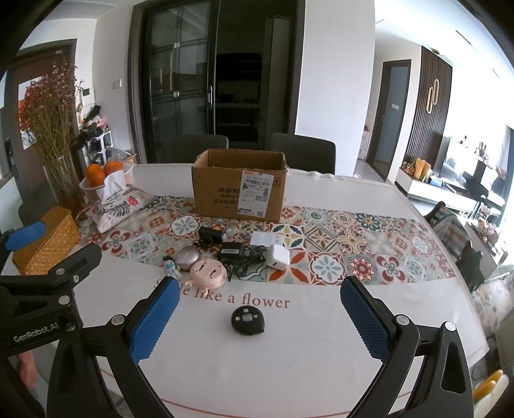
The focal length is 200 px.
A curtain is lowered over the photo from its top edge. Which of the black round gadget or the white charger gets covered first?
the white charger

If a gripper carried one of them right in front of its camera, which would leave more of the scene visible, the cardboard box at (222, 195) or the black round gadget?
the black round gadget

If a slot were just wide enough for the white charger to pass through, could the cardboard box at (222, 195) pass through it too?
no

